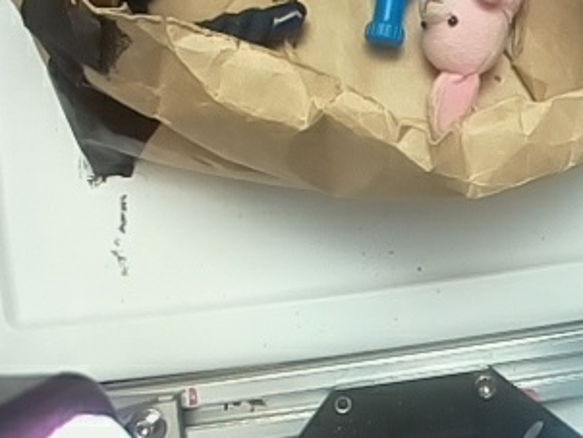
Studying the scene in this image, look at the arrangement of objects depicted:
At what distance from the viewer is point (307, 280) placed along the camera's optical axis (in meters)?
0.287

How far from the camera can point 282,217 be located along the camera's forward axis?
28.8cm

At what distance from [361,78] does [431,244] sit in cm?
8.1

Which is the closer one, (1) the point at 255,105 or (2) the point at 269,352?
(1) the point at 255,105

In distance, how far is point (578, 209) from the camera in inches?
10.80

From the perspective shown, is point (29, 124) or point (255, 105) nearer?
point (255, 105)

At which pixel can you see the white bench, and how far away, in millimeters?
(342, 269), 285 millimeters

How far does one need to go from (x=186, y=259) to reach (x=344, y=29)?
127 millimetres

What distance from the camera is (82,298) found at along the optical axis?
0.983ft

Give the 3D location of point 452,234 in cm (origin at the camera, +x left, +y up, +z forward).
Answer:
(-7.1, -0.7, 28.0)

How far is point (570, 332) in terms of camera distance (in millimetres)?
276

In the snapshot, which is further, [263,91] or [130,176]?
[130,176]

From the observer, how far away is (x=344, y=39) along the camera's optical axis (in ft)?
0.945

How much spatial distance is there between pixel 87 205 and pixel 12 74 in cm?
7.3

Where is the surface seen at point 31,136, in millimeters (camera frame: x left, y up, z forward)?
(122, 39, 304)

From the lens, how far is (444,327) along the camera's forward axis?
0.279 m

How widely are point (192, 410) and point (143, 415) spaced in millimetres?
21

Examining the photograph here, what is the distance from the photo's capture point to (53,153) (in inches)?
11.92
